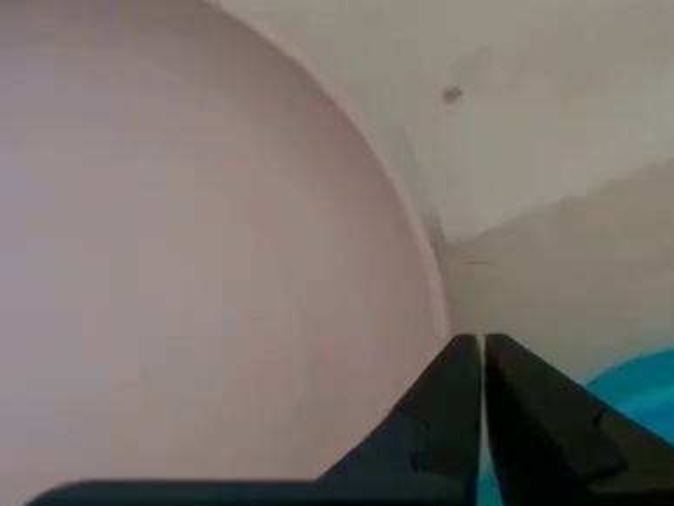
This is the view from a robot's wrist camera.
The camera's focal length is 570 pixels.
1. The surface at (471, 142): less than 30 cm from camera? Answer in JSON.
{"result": true}
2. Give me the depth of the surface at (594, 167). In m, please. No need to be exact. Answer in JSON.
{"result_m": 0.16}
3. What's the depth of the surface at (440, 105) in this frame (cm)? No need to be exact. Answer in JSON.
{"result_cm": 16}
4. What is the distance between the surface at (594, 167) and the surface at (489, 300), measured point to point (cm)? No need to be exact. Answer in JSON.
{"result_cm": 5}
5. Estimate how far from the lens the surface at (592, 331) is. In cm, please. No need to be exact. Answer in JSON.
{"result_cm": 16}
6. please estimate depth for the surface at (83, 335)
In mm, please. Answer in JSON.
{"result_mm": 167}
